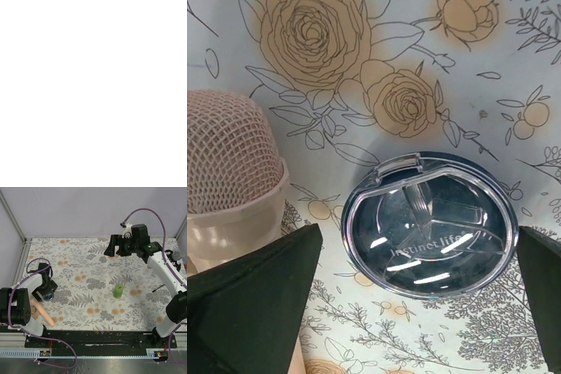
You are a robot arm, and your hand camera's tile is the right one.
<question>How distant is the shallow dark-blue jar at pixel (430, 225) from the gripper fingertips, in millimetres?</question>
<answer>11</answer>
